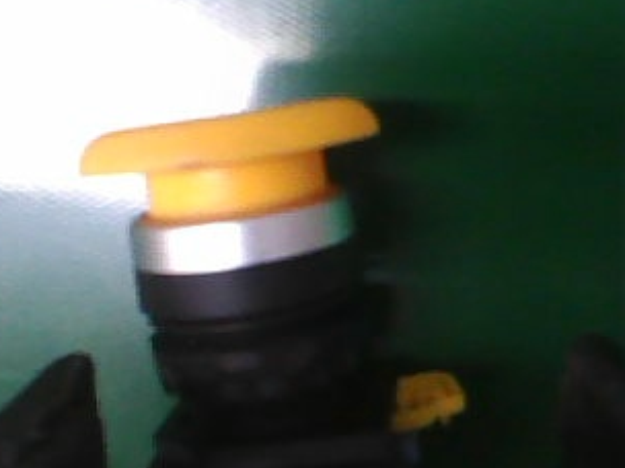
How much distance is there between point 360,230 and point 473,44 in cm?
3.2

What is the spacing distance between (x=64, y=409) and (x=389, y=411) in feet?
0.166

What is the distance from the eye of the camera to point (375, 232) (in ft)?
0.485

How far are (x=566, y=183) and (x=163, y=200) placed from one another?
0.196ft

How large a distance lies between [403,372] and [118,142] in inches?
2.21

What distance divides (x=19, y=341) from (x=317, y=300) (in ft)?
0.179

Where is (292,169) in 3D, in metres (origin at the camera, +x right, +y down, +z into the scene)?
(-0.002, -0.008, 0.123)

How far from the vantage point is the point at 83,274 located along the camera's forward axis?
152 mm

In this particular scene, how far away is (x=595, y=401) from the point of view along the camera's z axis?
103 millimetres

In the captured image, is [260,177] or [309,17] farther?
[309,17]

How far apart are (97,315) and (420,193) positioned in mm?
51

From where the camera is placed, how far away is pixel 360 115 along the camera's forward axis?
0.409 feet

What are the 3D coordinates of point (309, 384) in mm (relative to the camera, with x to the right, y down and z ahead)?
(0, 18, 122)

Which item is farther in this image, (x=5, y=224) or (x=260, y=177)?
(x=5, y=224)

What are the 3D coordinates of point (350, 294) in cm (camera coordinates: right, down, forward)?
(0.5, 0.7, 12.6)

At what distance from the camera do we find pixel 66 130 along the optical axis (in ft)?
0.491

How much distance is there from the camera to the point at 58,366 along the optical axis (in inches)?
4.25

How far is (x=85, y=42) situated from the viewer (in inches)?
5.83

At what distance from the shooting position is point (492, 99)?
145 millimetres

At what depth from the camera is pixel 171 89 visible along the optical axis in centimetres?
14.8

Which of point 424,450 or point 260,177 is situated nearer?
point 260,177
